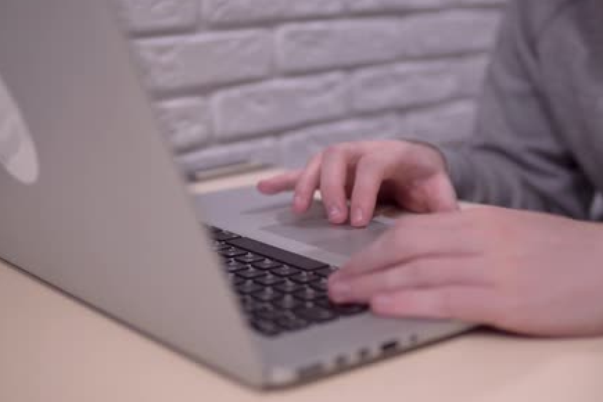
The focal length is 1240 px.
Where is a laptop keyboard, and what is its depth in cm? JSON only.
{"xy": [277, 284], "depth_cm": 65.6}
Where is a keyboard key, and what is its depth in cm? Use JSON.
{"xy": [277, 254], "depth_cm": 71.2}
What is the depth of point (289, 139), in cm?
111.1
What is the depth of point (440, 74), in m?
1.24
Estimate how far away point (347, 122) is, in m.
1.16
